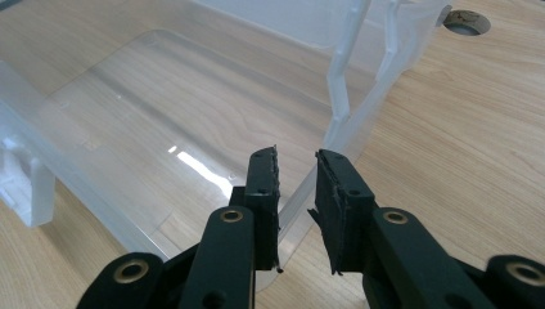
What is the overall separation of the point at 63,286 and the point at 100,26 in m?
0.329

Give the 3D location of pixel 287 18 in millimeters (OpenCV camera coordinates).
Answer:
(18, -158, 325)

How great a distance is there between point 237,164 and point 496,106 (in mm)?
240

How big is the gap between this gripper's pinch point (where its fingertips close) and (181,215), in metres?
0.138

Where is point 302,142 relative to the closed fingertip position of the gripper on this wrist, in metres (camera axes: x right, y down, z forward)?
(0.018, -0.017, 0.134)

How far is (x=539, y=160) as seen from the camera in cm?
22.0

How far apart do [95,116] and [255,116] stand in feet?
0.538

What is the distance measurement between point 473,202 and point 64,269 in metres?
0.303

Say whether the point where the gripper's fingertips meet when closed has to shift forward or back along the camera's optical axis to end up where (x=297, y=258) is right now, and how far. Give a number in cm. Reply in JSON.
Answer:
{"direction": "forward", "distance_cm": 8.1}

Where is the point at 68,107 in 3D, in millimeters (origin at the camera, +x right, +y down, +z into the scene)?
(-214, -49, 293)

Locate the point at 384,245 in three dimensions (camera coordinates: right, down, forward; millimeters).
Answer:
(26, 21, 63)

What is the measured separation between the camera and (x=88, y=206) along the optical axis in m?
0.222

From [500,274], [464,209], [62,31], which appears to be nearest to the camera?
[500,274]

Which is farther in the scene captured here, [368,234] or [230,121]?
[230,121]

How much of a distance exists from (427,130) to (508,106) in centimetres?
8.1

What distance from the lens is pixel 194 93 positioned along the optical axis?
0.289m

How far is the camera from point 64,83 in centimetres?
31.4

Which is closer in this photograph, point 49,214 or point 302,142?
point 49,214

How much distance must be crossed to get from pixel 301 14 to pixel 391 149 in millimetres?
186

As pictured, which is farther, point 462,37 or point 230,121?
point 462,37

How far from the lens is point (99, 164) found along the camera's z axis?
0.250 m

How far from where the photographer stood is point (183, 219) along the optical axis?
0.707 ft

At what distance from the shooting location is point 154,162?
9.69 inches

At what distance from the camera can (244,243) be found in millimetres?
62

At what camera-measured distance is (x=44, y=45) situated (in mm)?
358

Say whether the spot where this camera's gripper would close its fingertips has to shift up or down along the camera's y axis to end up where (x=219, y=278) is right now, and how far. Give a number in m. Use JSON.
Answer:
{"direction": "down", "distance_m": 0.017}

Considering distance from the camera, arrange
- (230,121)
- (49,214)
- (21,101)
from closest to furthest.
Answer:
(49,214) < (230,121) < (21,101)
